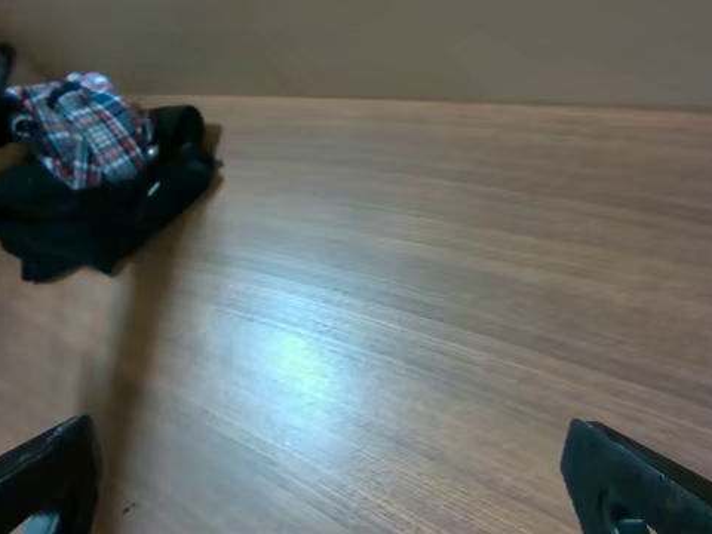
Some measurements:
Quick check: width of the plaid?
(1) 60 mm
(2) 126 mm
Answer:
(2) 126 mm
What's the as-the-crow-flies distance from the black garment at column 67, row 229 to the plaid at column 89, row 140?
(1) 120 mm
(2) 752 mm
(3) 408 mm
(4) 221 mm
Answer:
(1) 120 mm
